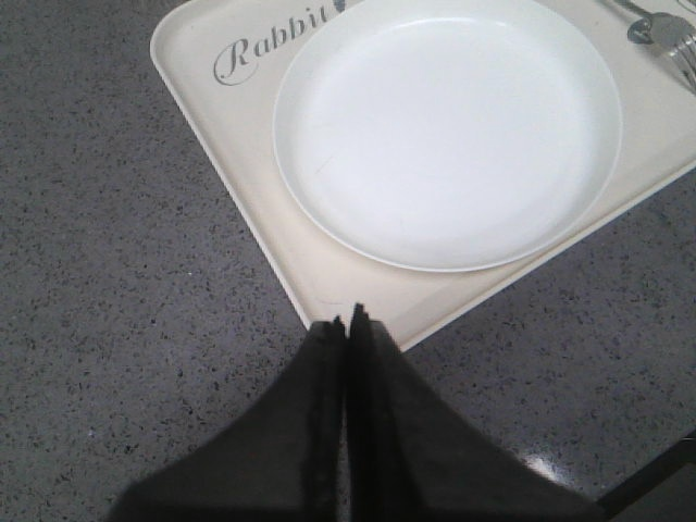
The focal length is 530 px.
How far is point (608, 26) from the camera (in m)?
0.324
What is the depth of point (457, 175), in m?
0.295
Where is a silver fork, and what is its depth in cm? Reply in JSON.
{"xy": [670, 32], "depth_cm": 30.2}
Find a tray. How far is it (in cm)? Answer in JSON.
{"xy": [223, 54], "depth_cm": 35.0}
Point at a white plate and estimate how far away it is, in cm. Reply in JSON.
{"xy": [448, 129], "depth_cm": 30.7}
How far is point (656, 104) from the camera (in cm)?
29.9
